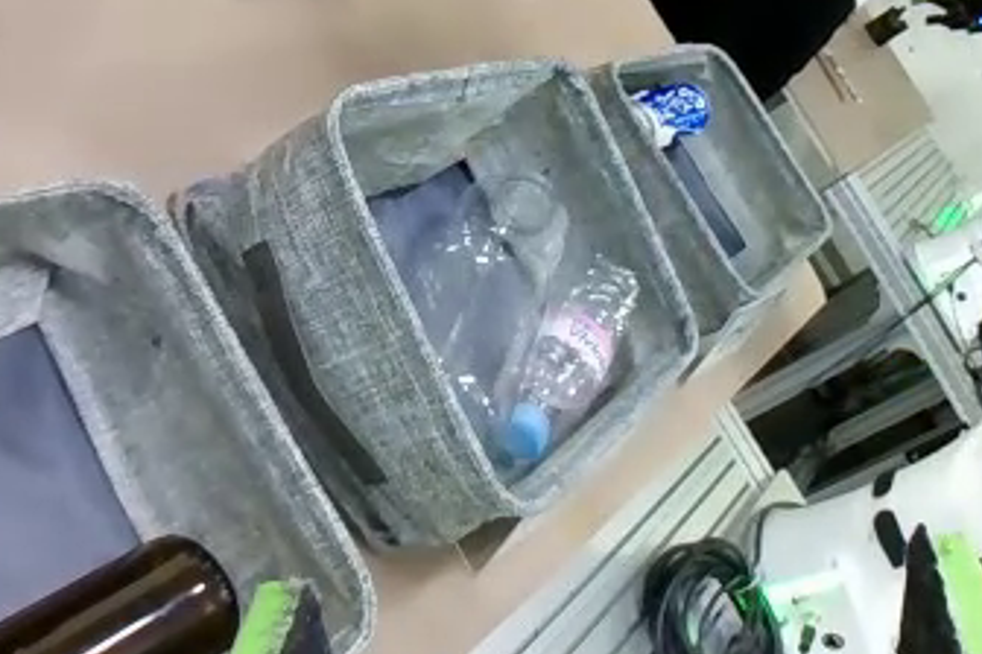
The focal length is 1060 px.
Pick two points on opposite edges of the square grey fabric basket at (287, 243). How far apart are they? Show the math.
Actual span ≈ 22.5 cm
Opposite edges: (346, 91), (569, 485)
Span in pixels = √((569 − 346)² + (485 − 91)²) = 453 px
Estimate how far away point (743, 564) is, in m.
0.96
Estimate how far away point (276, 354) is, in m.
0.49
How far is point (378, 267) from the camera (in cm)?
46.2
